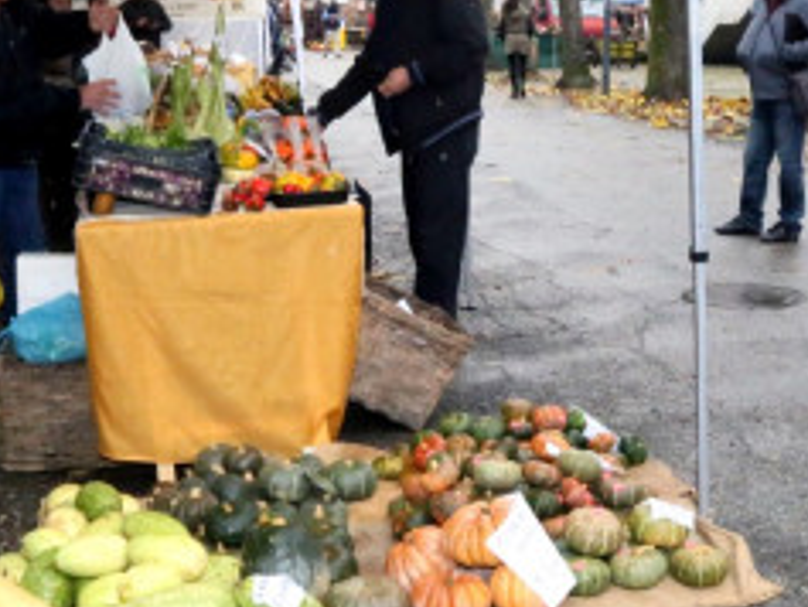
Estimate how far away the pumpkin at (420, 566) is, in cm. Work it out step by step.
Opposite edges: (385, 566), (454, 566)
Physical size ≈ 19.3 cm
Size in the image = 454 - 385 = 69 px
Focal length ≈ 1560 px
Distance = focal length * physical size / size in the image = 1560 * 19.3 / 69 = 436.3 cm
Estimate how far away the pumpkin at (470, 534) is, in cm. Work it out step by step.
Opposite edges: (474, 501), (474, 568)
Physical size ≈ 19.0 cm
Size in the image = 568 - 501 = 67 px
Distance = focal length * physical size / size in the image = 1560 * 19.0 / 67 = 442.4 cm
